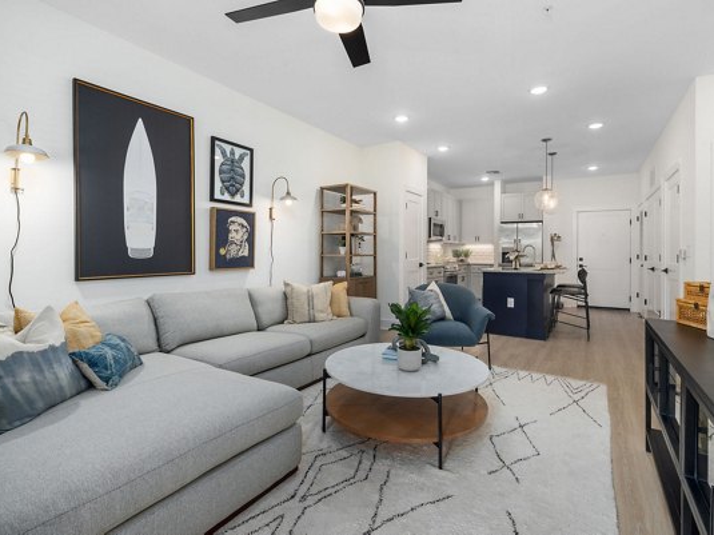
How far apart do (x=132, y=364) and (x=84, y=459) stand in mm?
1046

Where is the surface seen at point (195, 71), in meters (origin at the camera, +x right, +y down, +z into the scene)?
(-1.43, -1.75, 3.31)

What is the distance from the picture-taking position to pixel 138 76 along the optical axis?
2.93 meters

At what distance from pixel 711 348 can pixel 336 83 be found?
3.36m

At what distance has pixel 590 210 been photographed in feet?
23.5

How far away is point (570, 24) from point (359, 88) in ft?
6.00

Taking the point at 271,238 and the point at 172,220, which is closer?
the point at 172,220

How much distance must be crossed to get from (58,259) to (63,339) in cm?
102

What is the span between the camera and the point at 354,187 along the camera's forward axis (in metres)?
4.70

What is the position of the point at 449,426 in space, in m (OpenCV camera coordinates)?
(0.50, 0.86, 1.96)

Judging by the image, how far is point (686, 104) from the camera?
3461 millimetres

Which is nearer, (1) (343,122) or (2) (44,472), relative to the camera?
(2) (44,472)

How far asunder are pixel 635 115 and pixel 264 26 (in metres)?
4.13

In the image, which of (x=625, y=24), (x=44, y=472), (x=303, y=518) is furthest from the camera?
(x=625, y=24)

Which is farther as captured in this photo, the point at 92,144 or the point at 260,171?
the point at 260,171

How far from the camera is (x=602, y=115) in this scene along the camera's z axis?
4081 mm

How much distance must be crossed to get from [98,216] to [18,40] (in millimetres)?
1114

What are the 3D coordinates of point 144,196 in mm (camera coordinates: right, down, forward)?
(-1649, -553, 2919)

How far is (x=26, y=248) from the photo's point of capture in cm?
238

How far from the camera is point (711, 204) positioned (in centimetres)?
306

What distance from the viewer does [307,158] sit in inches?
179

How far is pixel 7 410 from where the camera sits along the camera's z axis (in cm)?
144

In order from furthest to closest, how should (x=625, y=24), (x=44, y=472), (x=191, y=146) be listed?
(x=191, y=146) → (x=625, y=24) → (x=44, y=472)
